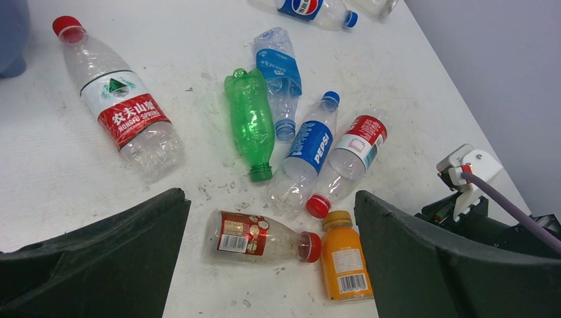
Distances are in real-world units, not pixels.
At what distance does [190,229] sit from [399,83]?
0.537 metres

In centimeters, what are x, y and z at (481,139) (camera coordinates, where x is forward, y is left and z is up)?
(67.7, -48.5, 5.5)

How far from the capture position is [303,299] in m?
0.382

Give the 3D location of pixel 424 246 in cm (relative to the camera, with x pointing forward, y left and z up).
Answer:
(7.7, -3.9, -2.3)

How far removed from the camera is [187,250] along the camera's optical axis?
1.151ft

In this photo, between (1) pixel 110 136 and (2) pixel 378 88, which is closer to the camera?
(1) pixel 110 136

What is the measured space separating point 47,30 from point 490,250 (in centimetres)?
52.1

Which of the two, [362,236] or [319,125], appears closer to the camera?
[362,236]

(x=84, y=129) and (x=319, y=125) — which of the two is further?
(x=319, y=125)

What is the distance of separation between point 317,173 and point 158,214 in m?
0.313

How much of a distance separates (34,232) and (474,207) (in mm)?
491

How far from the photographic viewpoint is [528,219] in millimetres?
237

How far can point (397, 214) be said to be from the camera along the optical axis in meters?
0.104

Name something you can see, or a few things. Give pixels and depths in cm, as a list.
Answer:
- crushed green bottle [250,122]: 39.4 cm

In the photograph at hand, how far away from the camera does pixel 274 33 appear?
0.482m

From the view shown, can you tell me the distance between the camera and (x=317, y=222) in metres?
0.431

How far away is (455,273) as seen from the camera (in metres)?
0.063

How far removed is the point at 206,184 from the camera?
39.0 cm
